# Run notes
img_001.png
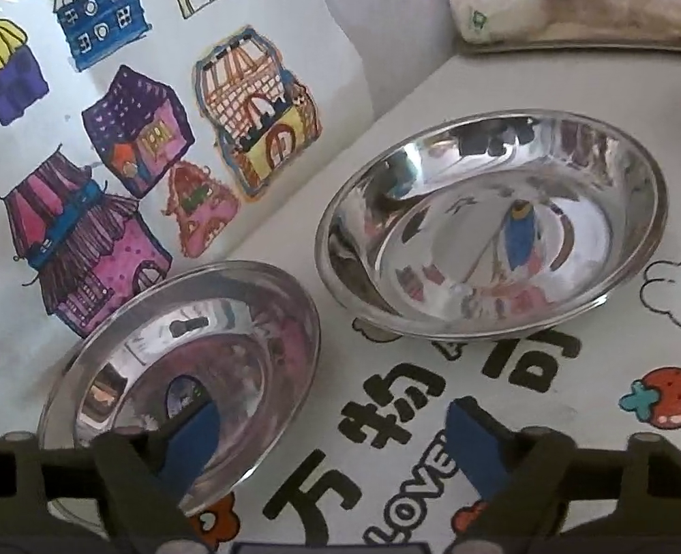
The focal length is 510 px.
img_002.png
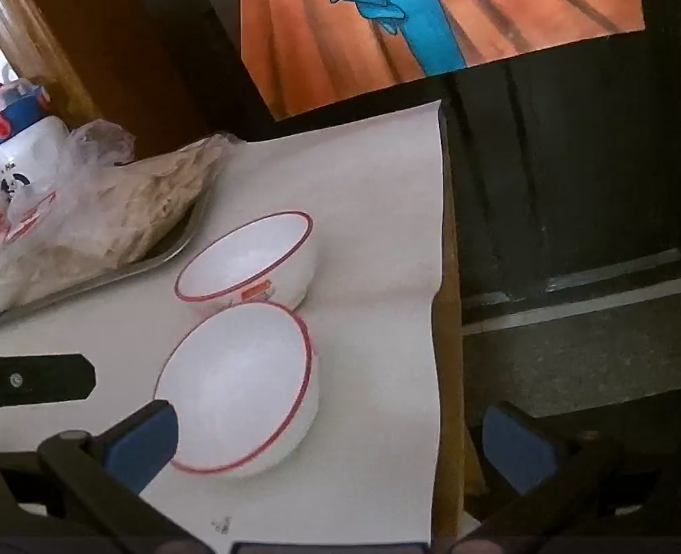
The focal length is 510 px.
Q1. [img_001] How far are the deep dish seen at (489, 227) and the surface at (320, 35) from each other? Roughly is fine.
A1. approximately 20 centimeters

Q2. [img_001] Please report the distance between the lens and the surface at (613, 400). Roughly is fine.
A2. approximately 16 centimeters

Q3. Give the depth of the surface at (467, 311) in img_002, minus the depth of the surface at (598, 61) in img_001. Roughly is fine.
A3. 69 centimeters

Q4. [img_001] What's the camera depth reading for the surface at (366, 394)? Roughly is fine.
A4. approximately 21 centimeters

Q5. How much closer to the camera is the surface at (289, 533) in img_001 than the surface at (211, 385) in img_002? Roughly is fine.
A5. 8 centimeters

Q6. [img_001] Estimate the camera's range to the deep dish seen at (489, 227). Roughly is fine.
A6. approximately 24 centimeters

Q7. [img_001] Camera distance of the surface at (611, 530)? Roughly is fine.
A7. approximately 6 centimeters

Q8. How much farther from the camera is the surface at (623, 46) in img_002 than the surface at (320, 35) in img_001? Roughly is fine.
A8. 28 centimeters

